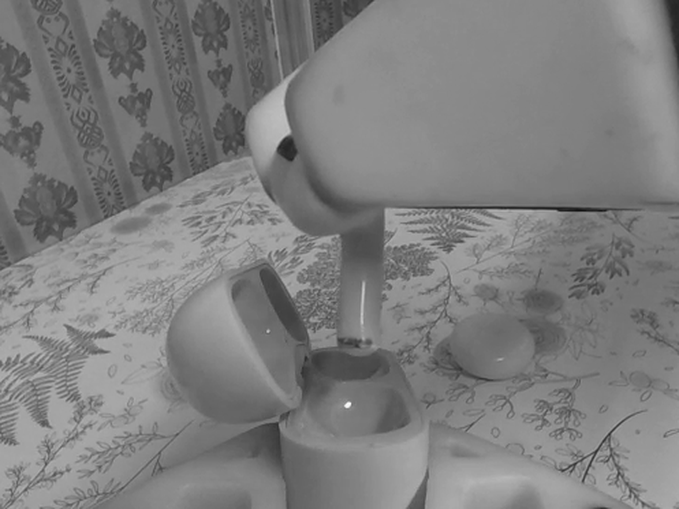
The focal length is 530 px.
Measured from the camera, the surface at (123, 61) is 0.597 metres away.
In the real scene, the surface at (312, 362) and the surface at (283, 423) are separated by 0.021 metres, point to point.
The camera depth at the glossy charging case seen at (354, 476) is 0.065 metres.
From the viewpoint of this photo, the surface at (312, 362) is 0.093 metres away.
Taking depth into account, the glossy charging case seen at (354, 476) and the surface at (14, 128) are 0.566 metres apart.
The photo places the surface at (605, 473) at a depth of 0.250 metres.
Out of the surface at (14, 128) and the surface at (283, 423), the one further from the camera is the surface at (14, 128).
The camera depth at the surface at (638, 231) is 0.449 metres.
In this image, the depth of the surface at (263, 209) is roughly 0.555 metres.
